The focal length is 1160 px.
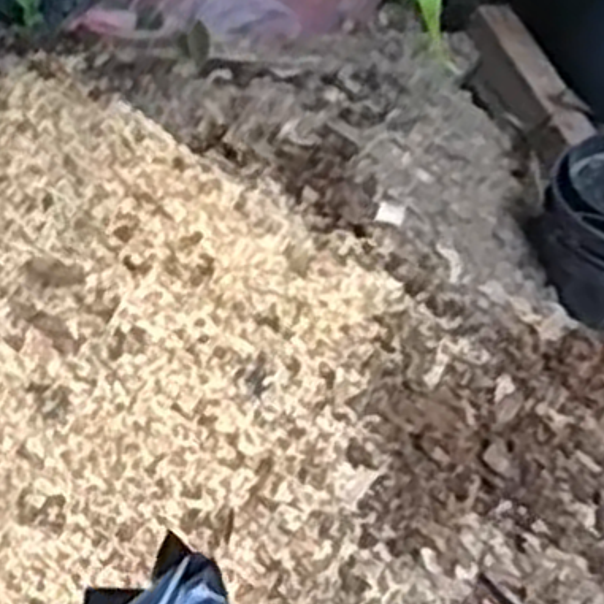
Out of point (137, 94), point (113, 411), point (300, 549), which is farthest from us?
point (137, 94)

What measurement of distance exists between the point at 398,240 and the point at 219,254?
7.74 inches

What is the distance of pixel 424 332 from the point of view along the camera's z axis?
3.446 ft

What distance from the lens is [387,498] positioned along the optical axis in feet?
3.08

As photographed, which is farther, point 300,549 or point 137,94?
point 137,94

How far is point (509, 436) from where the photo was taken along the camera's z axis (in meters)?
1.05

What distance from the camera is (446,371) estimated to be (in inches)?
41.09

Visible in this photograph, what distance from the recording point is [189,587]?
1.380 feet

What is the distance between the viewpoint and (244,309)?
2.993 ft

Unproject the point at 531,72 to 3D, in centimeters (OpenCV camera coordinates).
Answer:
(25.0, -25.2, 134.1)

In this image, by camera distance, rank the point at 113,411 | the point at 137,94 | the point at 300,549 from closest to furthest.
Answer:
the point at 113,411, the point at 300,549, the point at 137,94

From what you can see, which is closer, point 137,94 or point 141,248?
point 141,248

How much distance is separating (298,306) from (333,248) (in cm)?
8.2

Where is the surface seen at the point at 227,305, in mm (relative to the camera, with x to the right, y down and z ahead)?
(-58, 3, 901)

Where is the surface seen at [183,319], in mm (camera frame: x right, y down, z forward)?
(-88, 13, 855)

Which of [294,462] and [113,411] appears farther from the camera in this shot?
[294,462]

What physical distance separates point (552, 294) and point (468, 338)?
0.369ft

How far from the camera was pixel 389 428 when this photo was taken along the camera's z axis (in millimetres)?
960

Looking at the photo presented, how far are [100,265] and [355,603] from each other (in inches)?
12.82

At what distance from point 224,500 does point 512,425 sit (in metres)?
0.32

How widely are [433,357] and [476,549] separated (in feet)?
0.59

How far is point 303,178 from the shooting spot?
109.3cm

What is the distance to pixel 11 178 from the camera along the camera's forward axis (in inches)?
31.94
